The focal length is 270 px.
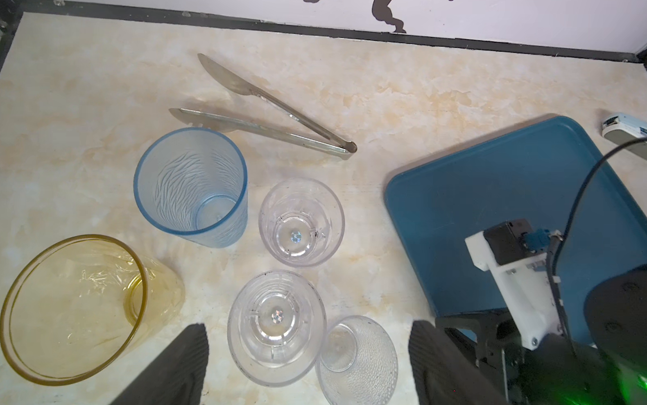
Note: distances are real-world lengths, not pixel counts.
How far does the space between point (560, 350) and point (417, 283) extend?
0.479ft

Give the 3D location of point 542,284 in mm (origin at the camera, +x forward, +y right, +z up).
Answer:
(236, 174, -60)

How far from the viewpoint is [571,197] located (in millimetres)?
444

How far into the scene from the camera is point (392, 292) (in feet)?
1.15

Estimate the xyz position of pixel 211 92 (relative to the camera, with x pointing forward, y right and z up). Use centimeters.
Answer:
(37.3, -16.0, 14.8)

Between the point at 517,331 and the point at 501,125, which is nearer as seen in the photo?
the point at 517,331

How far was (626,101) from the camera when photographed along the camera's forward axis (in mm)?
535

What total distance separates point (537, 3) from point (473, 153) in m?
0.30

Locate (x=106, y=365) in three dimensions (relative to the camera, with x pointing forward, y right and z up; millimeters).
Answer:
(163, -131, -92)

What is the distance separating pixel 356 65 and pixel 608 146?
17.66 inches

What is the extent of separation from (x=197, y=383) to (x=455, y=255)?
1.161 ft

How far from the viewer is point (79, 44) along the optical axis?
1.155 ft

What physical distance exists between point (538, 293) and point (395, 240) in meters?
0.16

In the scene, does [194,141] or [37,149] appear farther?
[37,149]

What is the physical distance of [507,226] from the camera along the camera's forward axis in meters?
0.25

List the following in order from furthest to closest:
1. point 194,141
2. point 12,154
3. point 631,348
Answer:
point 12,154 → point 194,141 → point 631,348

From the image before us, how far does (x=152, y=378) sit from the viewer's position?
0.07 metres

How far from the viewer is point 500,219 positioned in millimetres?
406

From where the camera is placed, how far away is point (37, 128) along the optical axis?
0.31m

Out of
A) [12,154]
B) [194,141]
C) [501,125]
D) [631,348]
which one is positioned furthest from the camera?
[501,125]

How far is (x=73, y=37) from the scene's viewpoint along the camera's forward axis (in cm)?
35.3

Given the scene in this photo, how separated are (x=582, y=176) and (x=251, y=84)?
53.2 centimetres

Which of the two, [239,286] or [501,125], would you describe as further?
[501,125]
